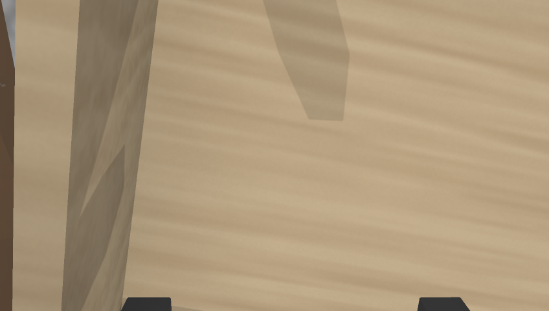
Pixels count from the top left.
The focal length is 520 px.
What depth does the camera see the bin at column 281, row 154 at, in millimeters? 136 mm
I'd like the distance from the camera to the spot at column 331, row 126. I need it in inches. 5.2 in
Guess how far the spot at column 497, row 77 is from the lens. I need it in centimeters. 12.8 cm
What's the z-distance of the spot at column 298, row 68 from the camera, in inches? 5.0 in
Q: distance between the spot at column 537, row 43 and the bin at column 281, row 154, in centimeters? 6.8 cm
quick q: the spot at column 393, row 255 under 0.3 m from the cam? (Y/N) Y
